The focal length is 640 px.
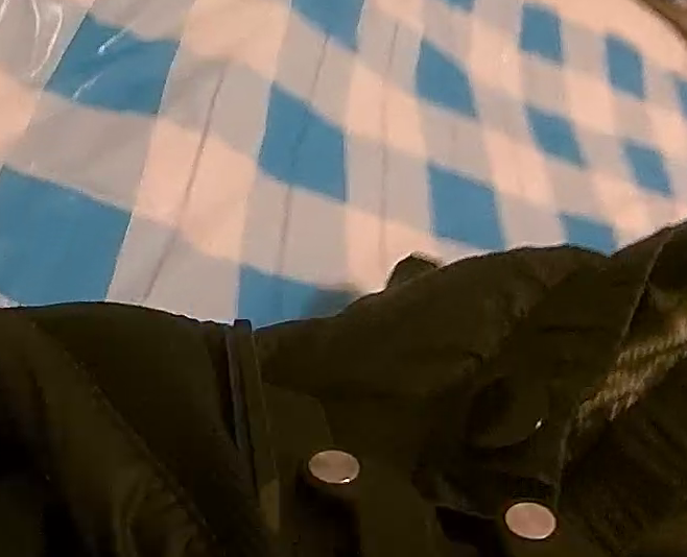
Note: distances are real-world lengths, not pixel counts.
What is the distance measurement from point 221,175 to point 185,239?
0.045 m

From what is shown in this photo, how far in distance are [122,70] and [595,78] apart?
17.84 inches

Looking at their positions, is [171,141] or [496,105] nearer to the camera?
[171,141]

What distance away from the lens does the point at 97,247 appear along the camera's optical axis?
9.89 inches

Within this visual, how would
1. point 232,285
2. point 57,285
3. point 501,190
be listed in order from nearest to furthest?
1. point 57,285
2. point 232,285
3. point 501,190

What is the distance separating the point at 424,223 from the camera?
379 millimetres

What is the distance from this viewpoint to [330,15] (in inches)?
15.94

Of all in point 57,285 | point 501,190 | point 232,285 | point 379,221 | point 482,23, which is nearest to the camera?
point 57,285

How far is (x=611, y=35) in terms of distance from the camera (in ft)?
1.959

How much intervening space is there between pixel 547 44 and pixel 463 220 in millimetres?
263

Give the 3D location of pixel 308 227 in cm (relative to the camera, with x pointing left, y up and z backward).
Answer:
(1.8, 2.6, -32.8)

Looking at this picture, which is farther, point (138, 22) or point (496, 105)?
point (496, 105)

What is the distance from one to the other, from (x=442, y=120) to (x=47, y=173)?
28.3 centimetres

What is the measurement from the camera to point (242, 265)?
0.294m

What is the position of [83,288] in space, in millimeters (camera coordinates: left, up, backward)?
(102, -5, -239)

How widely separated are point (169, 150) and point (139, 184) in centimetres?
2.8

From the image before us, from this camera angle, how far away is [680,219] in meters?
0.529

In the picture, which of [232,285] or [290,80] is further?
[290,80]

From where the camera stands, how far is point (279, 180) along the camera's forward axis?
1.084 ft

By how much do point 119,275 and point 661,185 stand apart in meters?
0.489

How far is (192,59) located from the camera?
0.328 m

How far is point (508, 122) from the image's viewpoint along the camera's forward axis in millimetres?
487

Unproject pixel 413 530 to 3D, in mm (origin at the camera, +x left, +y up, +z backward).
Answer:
(-12, -37, -89)
